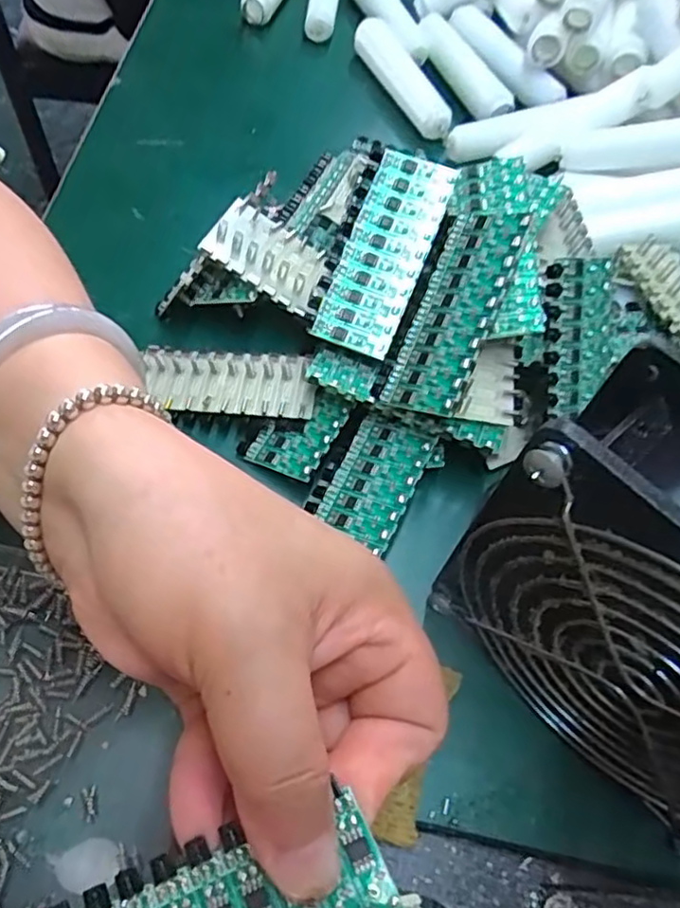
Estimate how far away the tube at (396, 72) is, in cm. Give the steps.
Edges: (358, 24), (446, 136)
True size ≈ 7.8 cm
Size in pixels = √((446 − 358)² + (136 − 24)²) = 142 px
Focal length ≈ 660 px
Distance from the camera = focal length × true size ÷ size in pixels = 660 × 7.8 ÷ 142 = 36.3 cm
